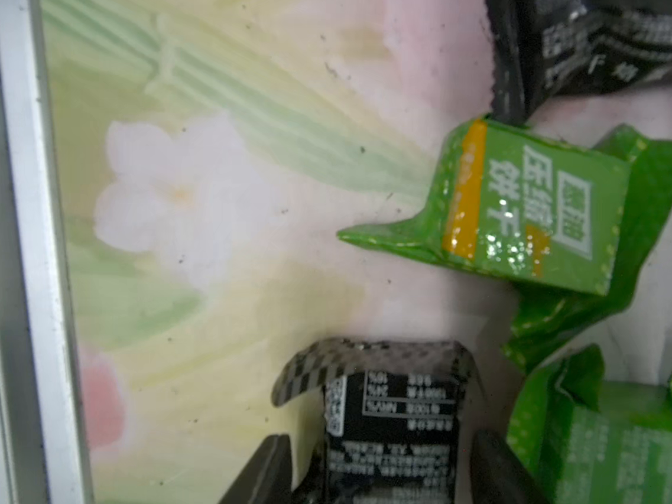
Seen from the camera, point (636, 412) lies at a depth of 9.3 centimeters.
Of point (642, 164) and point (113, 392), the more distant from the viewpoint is point (113, 392).
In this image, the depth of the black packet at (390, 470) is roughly 9.5 centimeters.
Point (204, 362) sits 11.2 centimeters from the camera.
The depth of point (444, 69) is 10.0 centimeters.
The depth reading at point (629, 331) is 10.7 centimeters.
